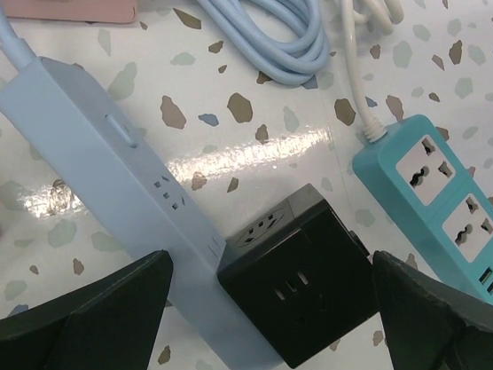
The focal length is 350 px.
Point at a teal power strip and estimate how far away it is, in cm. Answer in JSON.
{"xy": [410, 169], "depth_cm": 21.2}
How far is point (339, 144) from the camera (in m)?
0.23
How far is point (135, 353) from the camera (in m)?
0.11
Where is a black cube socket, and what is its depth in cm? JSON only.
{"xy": [294, 270], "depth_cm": 14.8}
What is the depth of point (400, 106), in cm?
24.8
